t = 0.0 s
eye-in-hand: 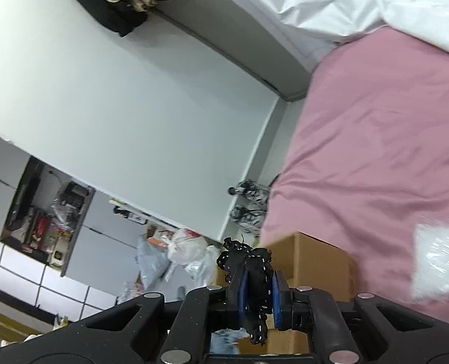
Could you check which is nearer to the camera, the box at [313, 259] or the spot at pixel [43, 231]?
The box at [313, 259].
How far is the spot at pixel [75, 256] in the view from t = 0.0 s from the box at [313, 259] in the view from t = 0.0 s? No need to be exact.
250 centimetres.
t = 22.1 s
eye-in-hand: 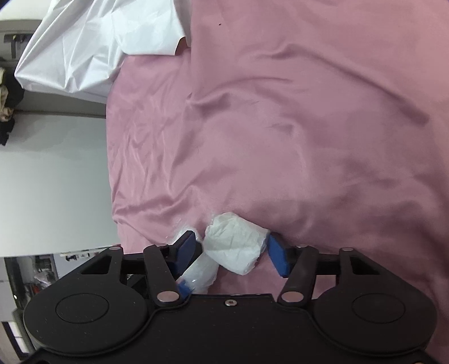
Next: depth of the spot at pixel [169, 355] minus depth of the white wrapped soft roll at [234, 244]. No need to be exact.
-10 centimetres.
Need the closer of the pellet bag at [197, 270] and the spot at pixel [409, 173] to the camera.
The spot at pixel [409, 173].
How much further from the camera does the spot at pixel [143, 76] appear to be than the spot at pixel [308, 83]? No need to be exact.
19 centimetres.
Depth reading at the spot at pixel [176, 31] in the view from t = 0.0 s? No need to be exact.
143 centimetres.
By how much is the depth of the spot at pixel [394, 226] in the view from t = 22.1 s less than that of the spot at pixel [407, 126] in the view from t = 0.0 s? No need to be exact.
22 centimetres.
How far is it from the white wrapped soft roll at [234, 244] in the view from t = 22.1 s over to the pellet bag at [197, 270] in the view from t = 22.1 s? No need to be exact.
4 centimetres.
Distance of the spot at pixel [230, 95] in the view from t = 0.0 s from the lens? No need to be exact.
156 centimetres.
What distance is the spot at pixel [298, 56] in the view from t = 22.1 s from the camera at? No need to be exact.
12 centimetres.
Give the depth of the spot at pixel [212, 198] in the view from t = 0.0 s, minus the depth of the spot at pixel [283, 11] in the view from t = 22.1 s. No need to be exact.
137 centimetres.
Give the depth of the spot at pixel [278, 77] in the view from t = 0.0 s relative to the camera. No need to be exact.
155 centimetres.
